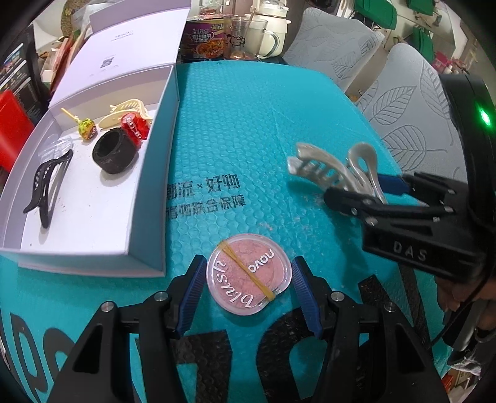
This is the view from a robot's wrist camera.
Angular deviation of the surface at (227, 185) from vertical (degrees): 90
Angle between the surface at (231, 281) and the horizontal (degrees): 4
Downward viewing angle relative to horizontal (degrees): 61
